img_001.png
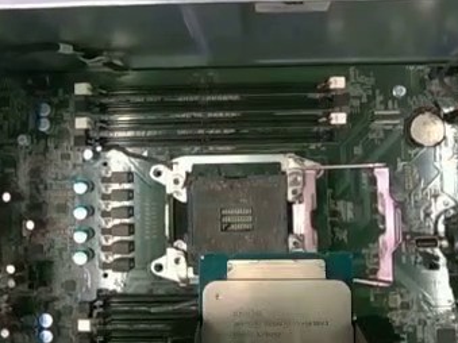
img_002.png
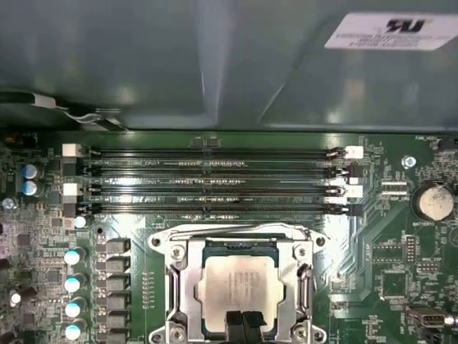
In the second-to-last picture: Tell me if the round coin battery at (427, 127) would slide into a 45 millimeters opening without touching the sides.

Yes.

